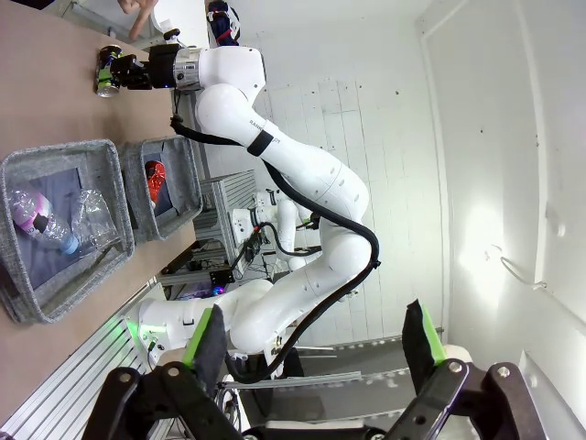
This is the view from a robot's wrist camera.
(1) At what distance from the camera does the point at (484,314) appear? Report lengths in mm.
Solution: 2768mm
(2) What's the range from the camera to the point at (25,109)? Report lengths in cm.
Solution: 37.7cm
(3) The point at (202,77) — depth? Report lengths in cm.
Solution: 58.2cm
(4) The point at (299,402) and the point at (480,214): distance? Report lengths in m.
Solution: 2.797m
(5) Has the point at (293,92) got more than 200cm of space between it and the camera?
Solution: yes
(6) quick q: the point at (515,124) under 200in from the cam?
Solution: yes
